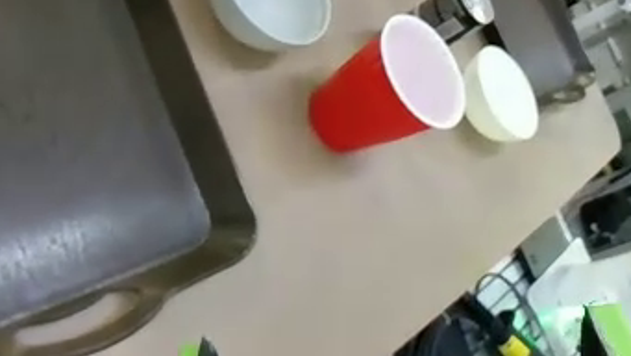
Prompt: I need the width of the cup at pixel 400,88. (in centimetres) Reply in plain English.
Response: Width-wise, the cup at pixel 400,88 comes in at 7.7 cm.

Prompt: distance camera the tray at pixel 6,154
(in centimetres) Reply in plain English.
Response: From the lens, the tray at pixel 6,154 is about 35.2 cm away.

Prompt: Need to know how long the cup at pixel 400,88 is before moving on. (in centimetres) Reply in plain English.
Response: In real life, the cup at pixel 400,88 is about 12.2 cm long.

